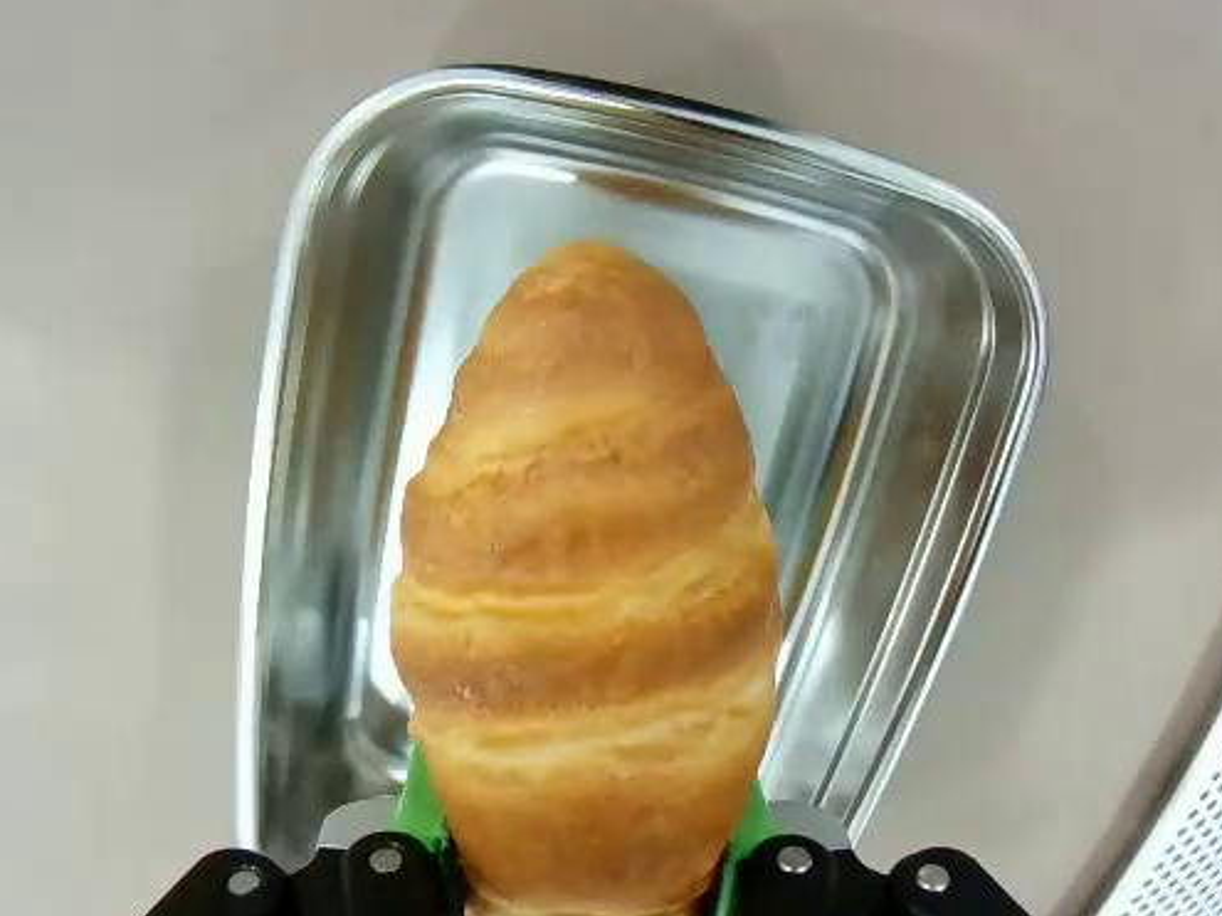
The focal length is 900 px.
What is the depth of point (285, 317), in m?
0.139
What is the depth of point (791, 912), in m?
0.090
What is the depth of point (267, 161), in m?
0.181
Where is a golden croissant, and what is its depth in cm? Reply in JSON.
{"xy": [586, 588], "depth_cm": 10.2}
